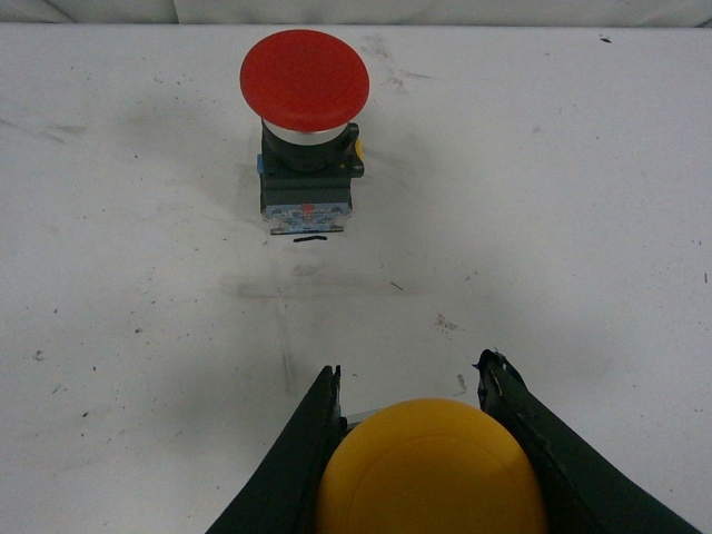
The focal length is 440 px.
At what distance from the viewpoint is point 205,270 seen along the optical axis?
0.183 metres

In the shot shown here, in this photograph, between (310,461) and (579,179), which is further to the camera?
(579,179)

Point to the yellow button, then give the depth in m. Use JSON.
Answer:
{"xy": [433, 467], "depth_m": 0.068}

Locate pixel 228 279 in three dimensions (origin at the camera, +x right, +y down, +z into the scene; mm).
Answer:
(-53, 3, 183)

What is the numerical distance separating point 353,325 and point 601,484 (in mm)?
124

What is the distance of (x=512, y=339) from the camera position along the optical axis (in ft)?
0.612

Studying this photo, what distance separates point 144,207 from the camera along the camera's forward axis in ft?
0.627

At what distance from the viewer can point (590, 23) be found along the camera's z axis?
0.876 feet

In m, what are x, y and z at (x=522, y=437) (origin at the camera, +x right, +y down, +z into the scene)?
(0.028, 0.029, 0.076)

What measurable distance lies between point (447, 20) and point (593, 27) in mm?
97

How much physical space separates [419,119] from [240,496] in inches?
8.04

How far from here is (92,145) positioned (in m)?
0.200

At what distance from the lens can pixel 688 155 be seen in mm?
240

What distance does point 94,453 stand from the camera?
0.503 ft

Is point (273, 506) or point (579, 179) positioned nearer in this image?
point (273, 506)

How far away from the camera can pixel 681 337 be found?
196 mm

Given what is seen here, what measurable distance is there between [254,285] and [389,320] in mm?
58

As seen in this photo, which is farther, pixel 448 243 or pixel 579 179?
pixel 579 179
